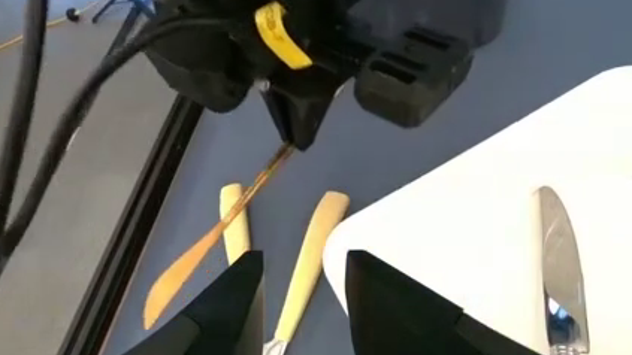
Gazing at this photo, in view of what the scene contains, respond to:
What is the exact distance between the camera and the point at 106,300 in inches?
13.87

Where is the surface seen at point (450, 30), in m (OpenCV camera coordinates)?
(0.101, -0.113, 0.388)

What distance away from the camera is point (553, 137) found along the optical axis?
292 millimetres

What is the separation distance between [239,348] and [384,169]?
0.31m

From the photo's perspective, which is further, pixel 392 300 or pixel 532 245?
pixel 532 245

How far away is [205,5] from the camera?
205 mm

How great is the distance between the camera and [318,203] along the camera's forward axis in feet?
1.19

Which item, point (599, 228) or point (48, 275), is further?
point (48, 275)

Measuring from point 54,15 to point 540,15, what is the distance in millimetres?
2683

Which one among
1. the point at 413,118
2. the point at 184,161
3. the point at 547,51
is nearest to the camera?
the point at 413,118

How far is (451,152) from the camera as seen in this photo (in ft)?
1.18

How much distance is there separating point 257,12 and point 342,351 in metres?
0.21

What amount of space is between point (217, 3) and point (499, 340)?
7.10 inches

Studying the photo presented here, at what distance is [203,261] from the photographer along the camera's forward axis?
361 mm

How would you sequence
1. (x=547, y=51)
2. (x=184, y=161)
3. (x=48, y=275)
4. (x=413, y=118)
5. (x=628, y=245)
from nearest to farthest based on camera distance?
(x=413, y=118), (x=628, y=245), (x=547, y=51), (x=184, y=161), (x=48, y=275)

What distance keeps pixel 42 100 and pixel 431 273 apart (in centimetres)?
220.5

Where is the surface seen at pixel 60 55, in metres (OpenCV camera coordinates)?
(-1.230, -0.588, 2.204)

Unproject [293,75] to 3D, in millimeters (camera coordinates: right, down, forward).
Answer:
(-13, -53, 255)

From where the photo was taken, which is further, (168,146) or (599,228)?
(168,146)

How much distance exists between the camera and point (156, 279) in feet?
1.19

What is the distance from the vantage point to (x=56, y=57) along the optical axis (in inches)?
87.00

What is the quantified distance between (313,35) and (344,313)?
0.18 m

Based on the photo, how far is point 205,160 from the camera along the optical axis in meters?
0.41
